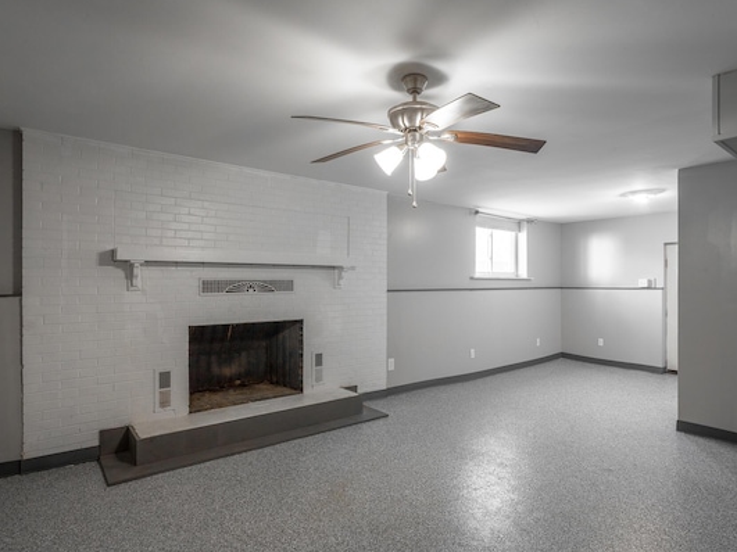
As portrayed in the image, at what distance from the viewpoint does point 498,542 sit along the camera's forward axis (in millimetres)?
2272

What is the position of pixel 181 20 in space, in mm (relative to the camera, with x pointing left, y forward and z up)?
(755, 1866, 1039)

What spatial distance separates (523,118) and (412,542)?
8.37ft

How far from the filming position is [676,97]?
245 cm

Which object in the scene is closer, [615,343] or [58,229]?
[58,229]

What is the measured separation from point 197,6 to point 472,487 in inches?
118

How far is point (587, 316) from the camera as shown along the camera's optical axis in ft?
23.5

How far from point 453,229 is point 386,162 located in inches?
141

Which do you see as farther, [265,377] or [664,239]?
[664,239]

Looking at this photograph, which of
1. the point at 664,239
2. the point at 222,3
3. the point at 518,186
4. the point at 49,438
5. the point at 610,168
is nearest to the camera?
the point at 222,3

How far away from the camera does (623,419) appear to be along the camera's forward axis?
4.25 metres

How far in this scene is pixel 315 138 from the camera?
3284mm

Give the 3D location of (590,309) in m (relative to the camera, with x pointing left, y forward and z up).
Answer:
(-3.64, 7.12, -0.56)

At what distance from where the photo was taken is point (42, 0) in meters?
1.77

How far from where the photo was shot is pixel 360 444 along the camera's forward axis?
370 cm

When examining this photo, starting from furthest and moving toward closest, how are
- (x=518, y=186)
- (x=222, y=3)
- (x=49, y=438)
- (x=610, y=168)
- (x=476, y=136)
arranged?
(x=518, y=186) > (x=610, y=168) > (x=49, y=438) > (x=476, y=136) > (x=222, y=3)

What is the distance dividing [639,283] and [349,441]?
5.17 metres

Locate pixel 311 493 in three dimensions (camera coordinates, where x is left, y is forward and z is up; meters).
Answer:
(0.36, 2.87, -1.38)

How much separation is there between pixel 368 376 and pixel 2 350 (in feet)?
10.4

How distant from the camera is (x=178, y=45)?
6.74 feet

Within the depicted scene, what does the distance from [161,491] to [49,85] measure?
8.14ft

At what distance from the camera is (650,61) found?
2.06 metres

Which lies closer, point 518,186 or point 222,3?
point 222,3
